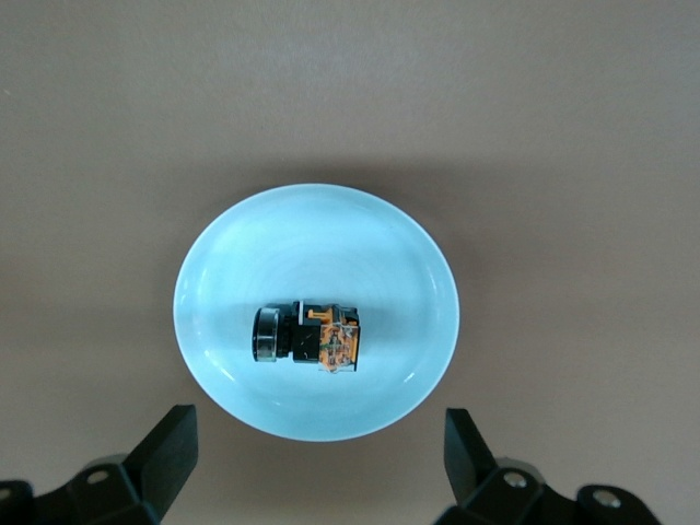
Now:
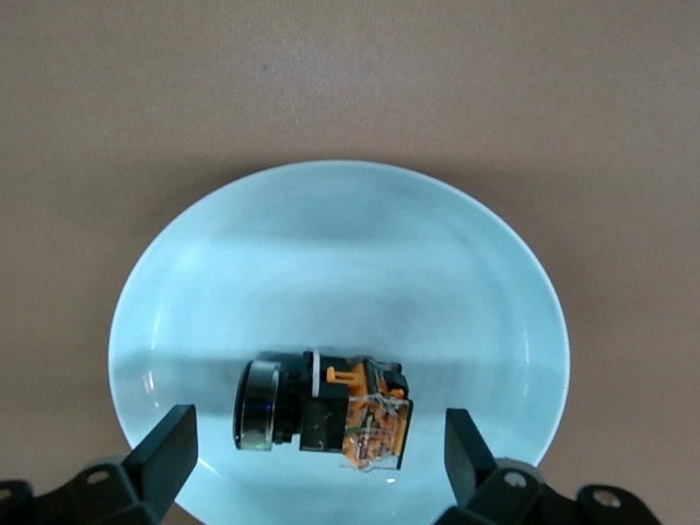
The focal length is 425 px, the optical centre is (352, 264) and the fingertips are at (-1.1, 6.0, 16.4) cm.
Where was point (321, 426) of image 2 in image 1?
[305, 343]
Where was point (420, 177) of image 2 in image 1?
[363, 194]
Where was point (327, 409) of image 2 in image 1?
[308, 332]
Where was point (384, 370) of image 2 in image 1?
[345, 311]
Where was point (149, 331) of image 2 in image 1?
[196, 292]
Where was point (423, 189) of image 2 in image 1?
[364, 199]
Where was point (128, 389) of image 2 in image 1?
[185, 329]
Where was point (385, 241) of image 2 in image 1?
[343, 229]
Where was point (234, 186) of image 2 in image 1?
[249, 200]
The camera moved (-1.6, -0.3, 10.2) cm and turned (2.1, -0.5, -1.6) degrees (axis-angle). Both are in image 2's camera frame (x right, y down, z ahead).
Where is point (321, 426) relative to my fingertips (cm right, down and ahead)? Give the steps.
In image 1: (305, 343)
Lens distortion: small
Corrected for the turn = (305, 343) rotated by (-2.1, 0.5, 1.6) degrees = (306, 358)
Shift in y = 358 − 426 = -68 px
Pixels from centre = 358 − 264 = 94 px
Depth = (focal length × move down − pixels from centre × move ahead) ÷ shift = (425 × (-0.3) − 94 × 10.2) ÷ (-68) = (-127.5 − 958.8) ÷ (-68) = -1086.3 ÷ (-68) = 16.0 cm
Right of the camera = (x − centre x) × depth ÷ focal length = (321 − 352) × 16.0 ÷ 425 = -1.2 cm
Down from the camera = (y − centre y) × depth ÷ focal length = (426 − 264) × 16.0 ÷ 425 = 6.1 cm
Offset = (right, down, depth) − fingertips = (-1.2, 6.1, 16.0) − (-1.1, 6.0, 16.4) = (-0.1, 0.1, -0.4) cm
Would closing now pinch that exact spot? yes
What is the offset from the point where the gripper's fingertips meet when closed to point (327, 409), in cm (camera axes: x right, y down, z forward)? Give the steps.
In image 1: (308, 332)
Lens distortion: small
Corrected for the turn = (308, 332) rotated by (-2.1, 0.5, 1.6) degrees = (309, 347)
Shift in y = 347 − 409 = -62 px
Pixels from centre = 347 − 264 = 83 px
Depth = (focal length × move down − pixels from centre × move ahead) ÷ shift = (425 × (-0.3) − 83 × 10.2) ÷ (-62) = (-127.5 − 846.6) ÷ (-62) = -974.1 ÷ (-62) = 15.7 cm
Right of the camera = (x − centre x) × depth ÷ focal length = (327 − 352) × 15.7 ÷ 425 = -0.9 cm
Down from the camera = (y − centre y) × depth ÷ focal length = (409 − 264) × 15.7 ÷ 425 = 5.4 cm
Offset = (right, down, depth) − fingertips = (-0.9, 5.4, 15.7) − (-1.1, 6.0, 16.4) = (0.2, -0.6, -0.7) cm
Would closing now pinch that exact spot? yes
